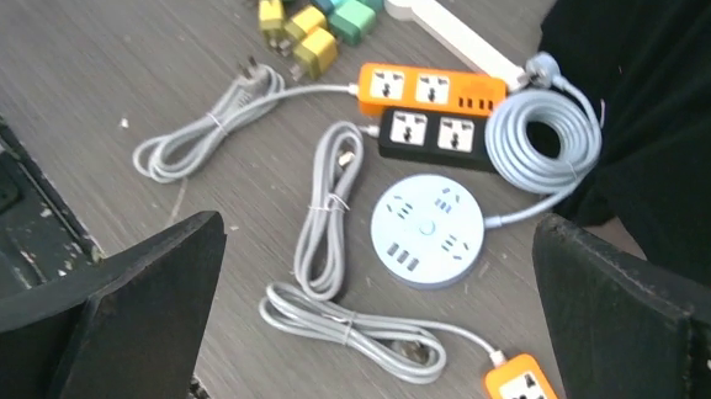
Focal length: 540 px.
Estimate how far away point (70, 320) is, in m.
0.078
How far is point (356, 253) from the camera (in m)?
0.536
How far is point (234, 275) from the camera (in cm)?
53.1
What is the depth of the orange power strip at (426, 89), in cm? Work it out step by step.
True span ≈ 15.8 cm
Opposite edges: (359, 89), (506, 90)
Apparent span = √((506 - 359)² + (90 - 89)²) = 147 px
Distance = focal length · true span / apparent span = 540 · 15.8 / 147 = 58.0 cm
